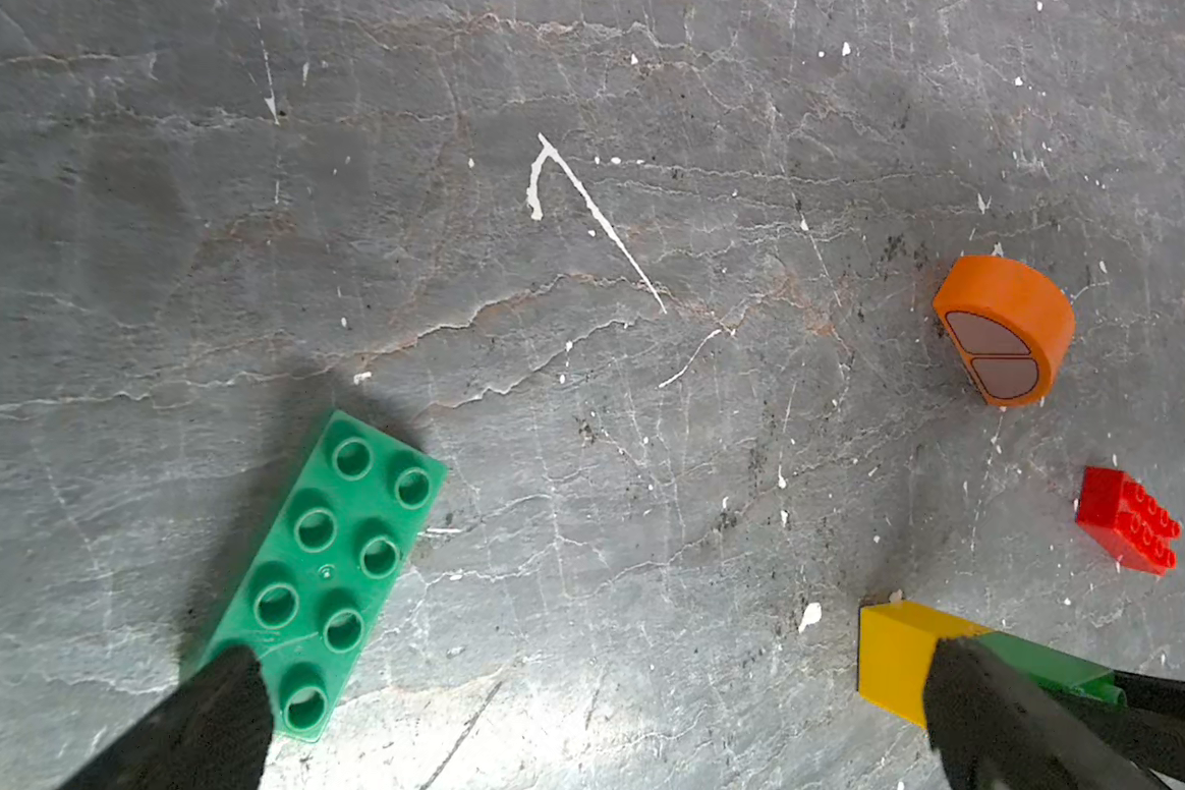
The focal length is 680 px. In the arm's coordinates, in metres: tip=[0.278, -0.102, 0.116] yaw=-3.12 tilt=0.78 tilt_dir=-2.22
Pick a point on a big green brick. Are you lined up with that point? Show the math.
Big green brick: pixel (328, 567)
Going straight down, the gripper lands at: (401, 548)
Gap right in the picture ≈ -0.022 m
Gap up in the picture ≈ 0.001 m
Picture right, in the arm's axes = (cos(yaw), sin(yaw)) = (cos(-3.12), sin(-3.12)) = (-1.000, -0.022)
Picture up, in the arm's axes = (-sin(yaw), cos(yaw)) = (0.022, -1.000)
Move = gap right × picture right + gap up × picture up = -0.022 × (-1.000, -0.022) + 0.001 × (0.022, -1.000) = (0.022, -0.001) m
Target = tip + move = (0.278, -0.102) + (0.022, -0.001) = (0.300, -0.103) m
Distance to move = √(0.022² + (-0.001)²) = 0.022 m
Lined up (within 0.02 m)? 0.022 ≥ 0.02, so no
